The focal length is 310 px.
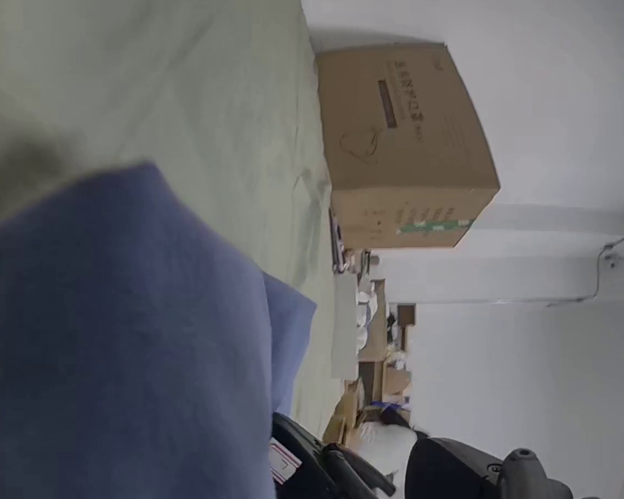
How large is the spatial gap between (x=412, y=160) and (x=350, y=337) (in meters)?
0.504

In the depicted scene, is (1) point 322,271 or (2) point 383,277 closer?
(1) point 322,271

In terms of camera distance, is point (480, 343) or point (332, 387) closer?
point (332, 387)

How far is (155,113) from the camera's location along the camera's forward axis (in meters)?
0.108

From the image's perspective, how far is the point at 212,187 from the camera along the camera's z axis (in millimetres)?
157

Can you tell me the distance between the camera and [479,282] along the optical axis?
2.997m

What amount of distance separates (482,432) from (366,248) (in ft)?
8.959

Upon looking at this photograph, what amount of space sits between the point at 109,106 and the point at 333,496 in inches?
7.32

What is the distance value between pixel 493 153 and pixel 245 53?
174.5 cm

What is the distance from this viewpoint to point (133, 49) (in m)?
0.093

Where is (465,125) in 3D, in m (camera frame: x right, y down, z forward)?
(0.471, -0.379, 0.842)

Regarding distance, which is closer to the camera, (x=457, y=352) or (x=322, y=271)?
(x=322, y=271)

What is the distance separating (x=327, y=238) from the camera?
2.405 ft

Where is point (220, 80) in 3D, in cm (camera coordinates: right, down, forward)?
(-5.2, -10.9, 17.4)

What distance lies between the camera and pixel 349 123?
898 millimetres

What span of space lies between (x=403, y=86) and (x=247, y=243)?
95.3cm

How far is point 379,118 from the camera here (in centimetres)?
88.8

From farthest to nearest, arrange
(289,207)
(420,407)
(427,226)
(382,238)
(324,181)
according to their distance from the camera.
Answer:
(420,407)
(382,238)
(427,226)
(324,181)
(289,207)

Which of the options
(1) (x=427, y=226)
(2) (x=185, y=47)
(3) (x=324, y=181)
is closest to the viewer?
(2) (x=185, y=47)

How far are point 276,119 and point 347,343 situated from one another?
0.601 m

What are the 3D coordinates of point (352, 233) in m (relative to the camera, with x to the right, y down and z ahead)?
(0.149, -0.058, 1.133)

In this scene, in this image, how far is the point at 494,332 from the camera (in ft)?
9.513

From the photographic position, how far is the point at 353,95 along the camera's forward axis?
3.053 ft
